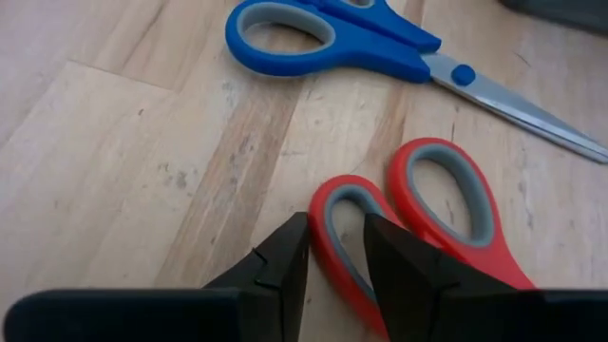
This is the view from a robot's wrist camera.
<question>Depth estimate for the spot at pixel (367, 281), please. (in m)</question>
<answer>0.102 m.</answer>
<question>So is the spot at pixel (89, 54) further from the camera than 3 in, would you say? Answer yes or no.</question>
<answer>Yes.</answer>
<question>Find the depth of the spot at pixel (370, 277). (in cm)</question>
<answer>10.2 cm.</answer>
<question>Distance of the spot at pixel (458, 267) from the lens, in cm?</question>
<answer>6.5 cm.</answer>
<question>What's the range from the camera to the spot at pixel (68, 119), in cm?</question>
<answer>9.9 cm.</answer>
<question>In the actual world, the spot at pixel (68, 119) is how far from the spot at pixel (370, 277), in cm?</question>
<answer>11.2 cm.</answer>
